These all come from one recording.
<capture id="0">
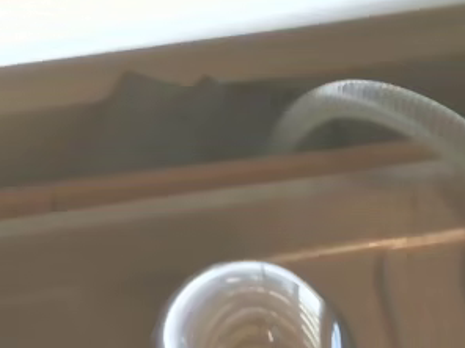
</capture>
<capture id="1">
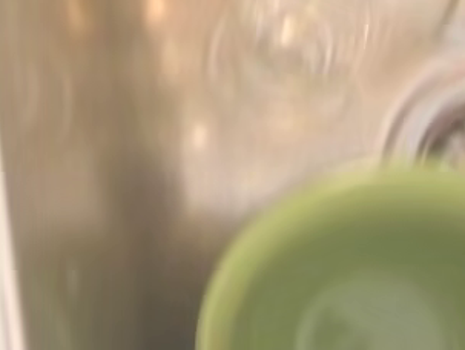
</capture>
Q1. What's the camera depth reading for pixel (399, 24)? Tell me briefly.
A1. Roughly 407 mm from the viewpoint.

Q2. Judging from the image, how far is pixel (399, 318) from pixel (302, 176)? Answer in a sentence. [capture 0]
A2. That's roughly 65 mm.

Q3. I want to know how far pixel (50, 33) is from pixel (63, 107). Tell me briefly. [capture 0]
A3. Straight line: 40 mm.

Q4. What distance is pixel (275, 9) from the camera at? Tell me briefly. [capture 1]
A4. Roughly 410 mm.

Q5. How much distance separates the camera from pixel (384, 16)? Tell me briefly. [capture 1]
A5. Around 408 mm.

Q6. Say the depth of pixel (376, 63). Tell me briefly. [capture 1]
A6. 407 mm from the camera.

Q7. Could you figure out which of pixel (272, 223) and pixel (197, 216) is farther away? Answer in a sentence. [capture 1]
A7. That's pixel (197, 216).

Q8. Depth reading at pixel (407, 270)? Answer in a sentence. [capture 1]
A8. That's 370 mm.

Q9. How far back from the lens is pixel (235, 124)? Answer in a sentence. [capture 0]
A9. The camera is 457 mm from pixel (235, 124).

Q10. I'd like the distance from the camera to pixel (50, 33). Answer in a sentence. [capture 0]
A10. The camera is 425 mm from pixel (50, 33).

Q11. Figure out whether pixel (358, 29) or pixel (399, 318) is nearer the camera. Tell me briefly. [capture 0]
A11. Pixel (399, 318), I think.

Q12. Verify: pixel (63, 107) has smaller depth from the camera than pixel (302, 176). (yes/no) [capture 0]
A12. No.

